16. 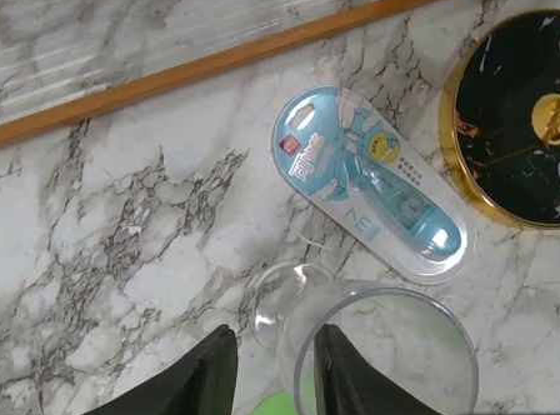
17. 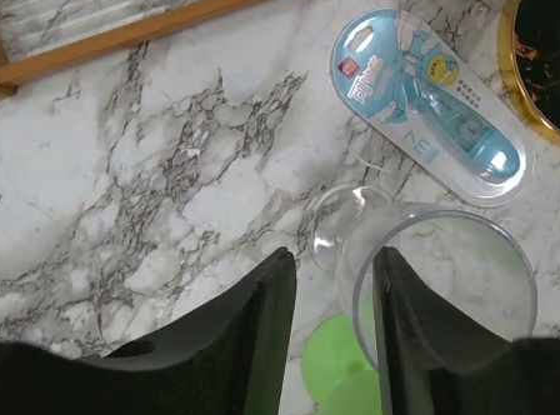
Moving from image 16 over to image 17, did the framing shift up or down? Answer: down
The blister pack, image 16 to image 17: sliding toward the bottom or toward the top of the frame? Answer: toward the top
